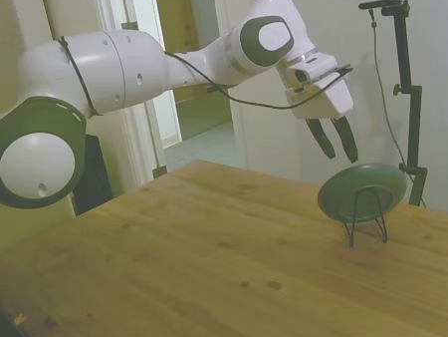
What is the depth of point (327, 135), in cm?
81.7
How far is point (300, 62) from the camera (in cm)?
71.3
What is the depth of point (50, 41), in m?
0.48
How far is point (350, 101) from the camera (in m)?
0.68
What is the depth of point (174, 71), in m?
0.67
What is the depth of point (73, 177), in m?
0.42
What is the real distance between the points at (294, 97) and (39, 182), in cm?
52.6
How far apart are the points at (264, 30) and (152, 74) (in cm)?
21.5
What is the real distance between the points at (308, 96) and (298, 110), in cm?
7.5
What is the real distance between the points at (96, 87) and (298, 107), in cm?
43.7
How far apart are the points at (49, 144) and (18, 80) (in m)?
0.12
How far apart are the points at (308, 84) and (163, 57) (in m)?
0.27
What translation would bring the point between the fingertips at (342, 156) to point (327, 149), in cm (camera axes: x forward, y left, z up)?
3.4, 2.6, 1.1
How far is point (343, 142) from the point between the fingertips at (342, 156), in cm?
6.9
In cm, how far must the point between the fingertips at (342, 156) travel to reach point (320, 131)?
7.0
